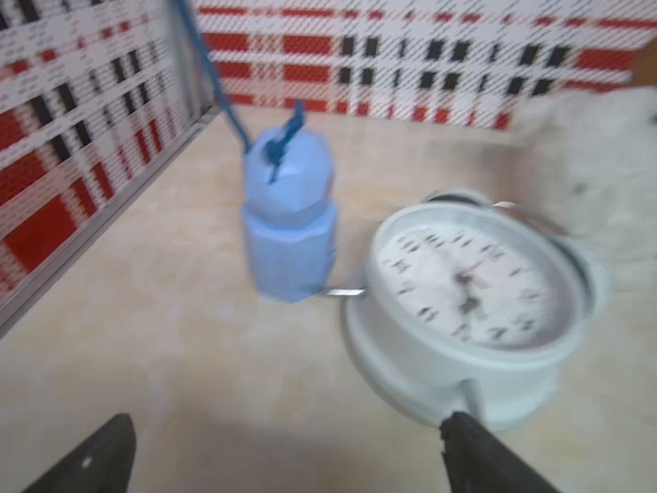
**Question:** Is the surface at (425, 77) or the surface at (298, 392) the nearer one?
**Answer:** The surface at (298, 392).

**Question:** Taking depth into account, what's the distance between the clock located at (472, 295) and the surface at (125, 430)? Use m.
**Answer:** About 0.156 m.

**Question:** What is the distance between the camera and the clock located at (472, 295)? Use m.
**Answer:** About 0.168 m.

